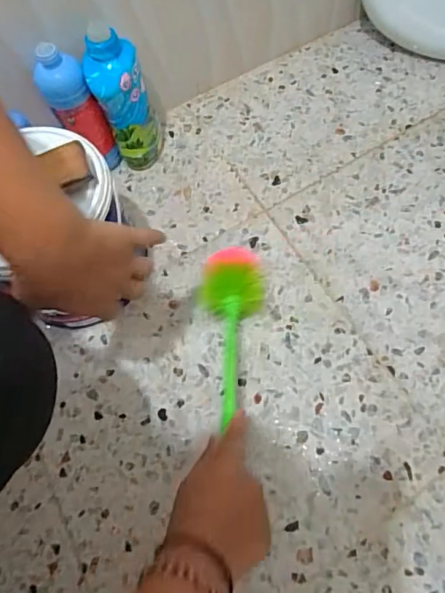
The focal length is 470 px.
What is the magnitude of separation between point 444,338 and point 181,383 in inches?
13.21

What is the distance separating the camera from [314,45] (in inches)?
31.18

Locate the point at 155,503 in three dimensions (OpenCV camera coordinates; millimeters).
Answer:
(-71, 225, 571)

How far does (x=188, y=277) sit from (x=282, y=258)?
135mm

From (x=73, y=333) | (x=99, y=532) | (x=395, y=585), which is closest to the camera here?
(x=395, y=585)

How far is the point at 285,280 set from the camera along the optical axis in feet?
2.127

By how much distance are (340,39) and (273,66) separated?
0.135m

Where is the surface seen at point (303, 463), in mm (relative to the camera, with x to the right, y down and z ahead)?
(95, 186, 564)

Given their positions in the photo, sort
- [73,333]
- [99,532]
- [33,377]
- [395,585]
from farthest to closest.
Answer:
1. [73,333]
2. [99,532]
3. [395,585]
4. [33,377]

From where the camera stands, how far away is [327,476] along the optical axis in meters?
0.558

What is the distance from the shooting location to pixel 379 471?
55.4 cm

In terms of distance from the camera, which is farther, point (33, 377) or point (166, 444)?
point (166, 444)

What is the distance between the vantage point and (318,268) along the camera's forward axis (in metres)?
0.649

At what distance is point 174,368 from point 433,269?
0.369 metres

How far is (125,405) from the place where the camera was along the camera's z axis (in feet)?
2.007

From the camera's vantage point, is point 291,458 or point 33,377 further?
point 291,458

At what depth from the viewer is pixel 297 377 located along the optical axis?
59.8cm

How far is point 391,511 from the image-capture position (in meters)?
0.538

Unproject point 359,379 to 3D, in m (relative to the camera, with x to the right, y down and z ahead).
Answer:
(0.170, 0.099, 0.588)

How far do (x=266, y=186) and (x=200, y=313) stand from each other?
0.222 m

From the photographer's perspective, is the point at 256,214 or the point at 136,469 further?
the point at 256,214

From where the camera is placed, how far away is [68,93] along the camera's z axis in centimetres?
59.8

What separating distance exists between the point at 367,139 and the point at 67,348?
53.8cm
